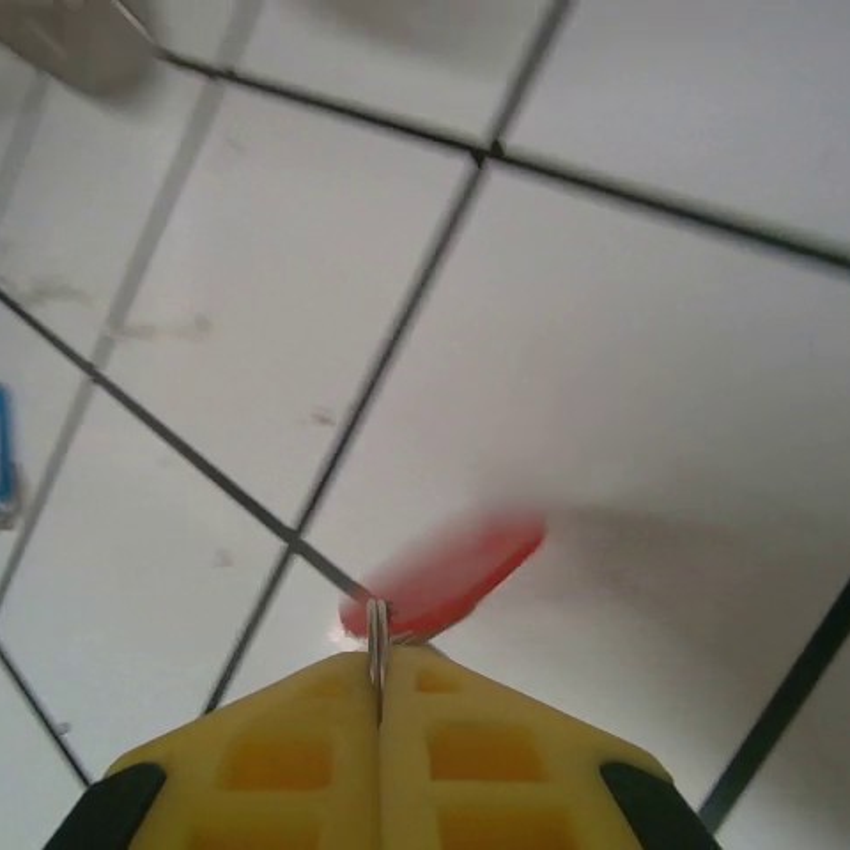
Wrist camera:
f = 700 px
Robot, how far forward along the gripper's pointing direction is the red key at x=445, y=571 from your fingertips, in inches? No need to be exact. 2 inches
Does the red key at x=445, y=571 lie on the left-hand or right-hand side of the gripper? right
